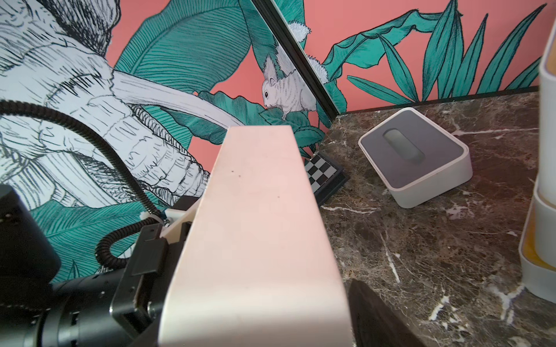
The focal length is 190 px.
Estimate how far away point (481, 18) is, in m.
0.332
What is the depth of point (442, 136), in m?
0.335
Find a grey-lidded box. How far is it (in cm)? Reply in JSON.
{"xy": [420, 159], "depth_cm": 33.9}
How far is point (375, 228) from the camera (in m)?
0.384
